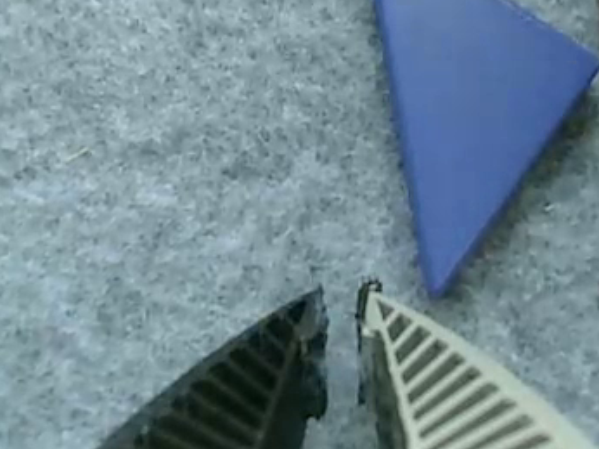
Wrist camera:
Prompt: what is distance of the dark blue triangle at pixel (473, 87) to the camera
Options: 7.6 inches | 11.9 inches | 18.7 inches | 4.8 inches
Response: 4.8 inches

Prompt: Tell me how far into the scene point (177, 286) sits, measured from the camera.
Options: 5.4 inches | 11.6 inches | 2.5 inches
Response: 5.4 inches

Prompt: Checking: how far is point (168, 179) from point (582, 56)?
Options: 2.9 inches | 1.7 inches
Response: 2.9 inches

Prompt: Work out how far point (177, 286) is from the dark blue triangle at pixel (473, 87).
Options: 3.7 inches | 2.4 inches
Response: 2.4 inches

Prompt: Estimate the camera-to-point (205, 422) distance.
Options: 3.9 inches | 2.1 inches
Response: 3.9 inches

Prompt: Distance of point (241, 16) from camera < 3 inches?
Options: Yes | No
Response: No

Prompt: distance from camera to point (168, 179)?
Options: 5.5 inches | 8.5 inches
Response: 5.5 inches

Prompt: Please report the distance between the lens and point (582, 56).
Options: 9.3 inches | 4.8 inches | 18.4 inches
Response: 4.8 inches

